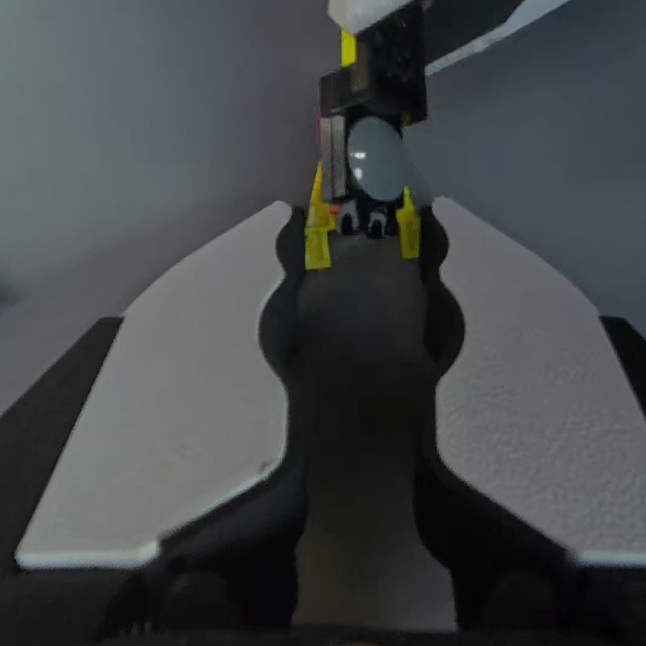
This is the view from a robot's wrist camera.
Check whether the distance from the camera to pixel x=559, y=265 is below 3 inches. No.
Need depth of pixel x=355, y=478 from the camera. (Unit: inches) 5.5
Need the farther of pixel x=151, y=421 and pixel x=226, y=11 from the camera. pixel x=226, y=11
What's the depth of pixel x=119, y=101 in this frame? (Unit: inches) 6.0
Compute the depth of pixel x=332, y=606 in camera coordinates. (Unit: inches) 5.5
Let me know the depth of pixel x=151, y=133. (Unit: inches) 5.9
